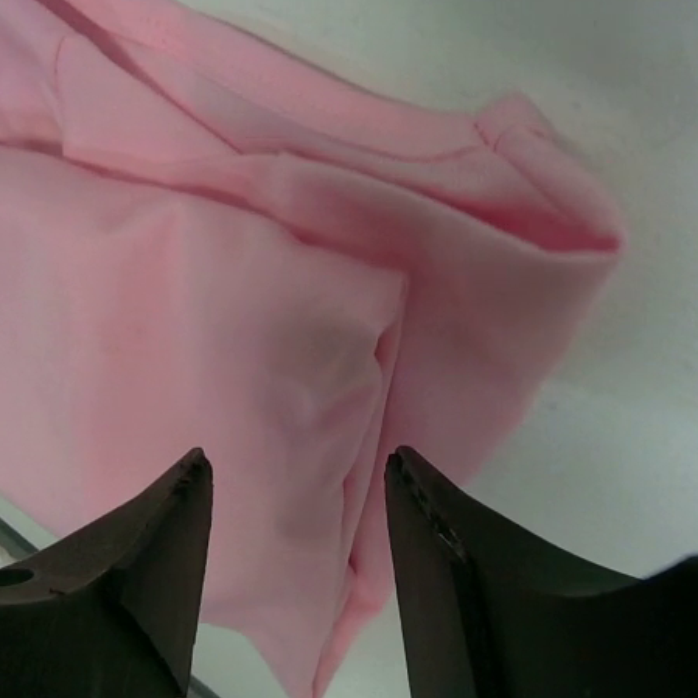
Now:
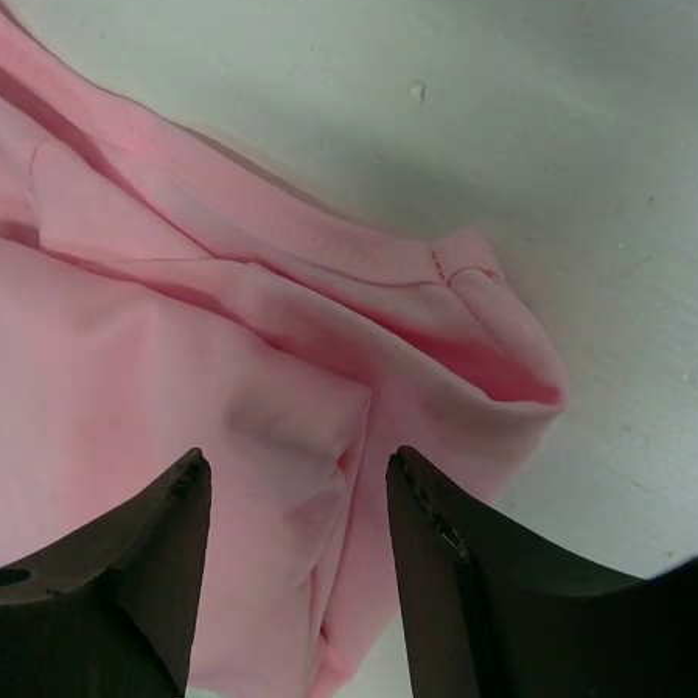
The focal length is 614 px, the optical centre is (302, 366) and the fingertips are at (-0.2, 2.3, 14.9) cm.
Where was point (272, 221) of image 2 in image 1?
[306, 104]
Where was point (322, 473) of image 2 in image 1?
[356, 367]
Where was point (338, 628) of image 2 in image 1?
[367, 555]
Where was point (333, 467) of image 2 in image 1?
[368, 358]
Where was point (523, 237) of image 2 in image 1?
[570, 101]
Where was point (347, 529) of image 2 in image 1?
[383, 426]
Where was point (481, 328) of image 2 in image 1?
[530, 185]
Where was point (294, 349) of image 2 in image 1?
[327, 239]
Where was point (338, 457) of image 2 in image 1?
[374, 350]
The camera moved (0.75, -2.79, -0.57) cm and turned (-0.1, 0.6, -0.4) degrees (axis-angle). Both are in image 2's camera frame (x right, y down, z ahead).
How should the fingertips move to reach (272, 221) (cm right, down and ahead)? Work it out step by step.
Same point in image 1: (306, 104)
Lens distortion: small
With the camera's turn undone = (306, 104) rotated by (0.1, -0.6, 0.4) degrees = (301, 103)
Disparity in y = 103 - 221 = -118 px
Pixels from centre = 103 - 366 = -263 px
Depth = (focal length * move down - pixels from centre * move ahead) / disparity = (614 * (-2.79) - (-263) * (-0.57)) / (-118) = (-1713.06 - 149.91) / (-118) = -1862.97 / (-118) = 15.8 cm
Right of the camera = (x - centre x) * depth / focal length = (272 - 302) * 15.8 / 614 = -0.8 cm
Down from the camera = (y - centre y) * depth / focal length = (221 - 366) * 15.8 / 614 = -3.7 cm
Offset = (right, down, depth) - fingertips = (-0.8, -3.7, 15.8) - (-0.2, 2.3, 14.9) = (-0.6, -6.0, 0.9) cm
Between the fingers? no
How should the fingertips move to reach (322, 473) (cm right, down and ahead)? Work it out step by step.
Same point in image 1: (356, 367)
Lens distortion: small
With the camera's turn undone = (356, 367) rotated by (0.1, -0.6, 0.4) degrees = (350, 366)
Disparity in y = 366 - 473 = -107 px
Pixels from centre = 366 - 366 = 0 px
Depth = (focal length * move down - pixels from centre * move ahead) / disparity = (614 * (-2.79) - 0 * (-0.57)) / (-107) = (-1713.06 - 0) / (-107) = -1713.06 / (-107) = 16.0 cm
Right of the camera = (x - centre x) * depth / focal length = (322 - 302) * 16.0 / 614 = 0.5 cm
Down from the camera = (y - centre y) * depth / focal length = (473 - 366) * 16.0 / 614 = 2.8 cm
Offset = (right, down, depth) - fingertips = (0.5, 2.8, 16.0) - (-0.2, 2.3, 14.9) = (0.7, 0.5, 1.1) cm
Between the fingers? maybe
